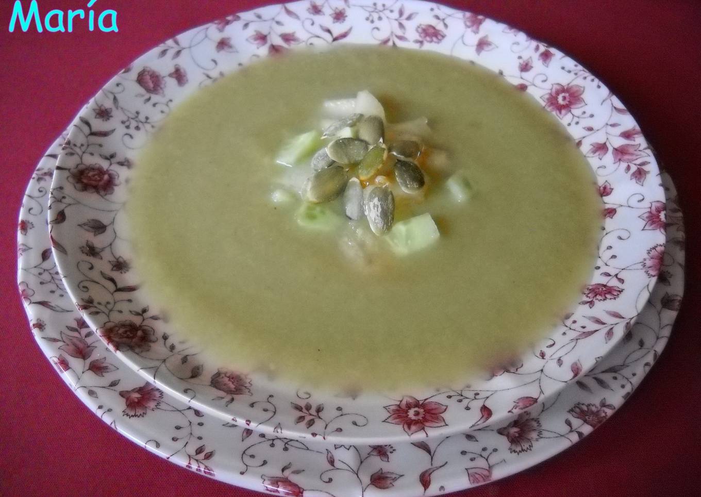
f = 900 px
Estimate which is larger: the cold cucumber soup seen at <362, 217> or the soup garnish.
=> The cold cucumber soup.
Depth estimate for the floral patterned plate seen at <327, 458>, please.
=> 27.4 centimeters.
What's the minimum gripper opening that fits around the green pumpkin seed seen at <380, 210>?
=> 1.0 centimeters.
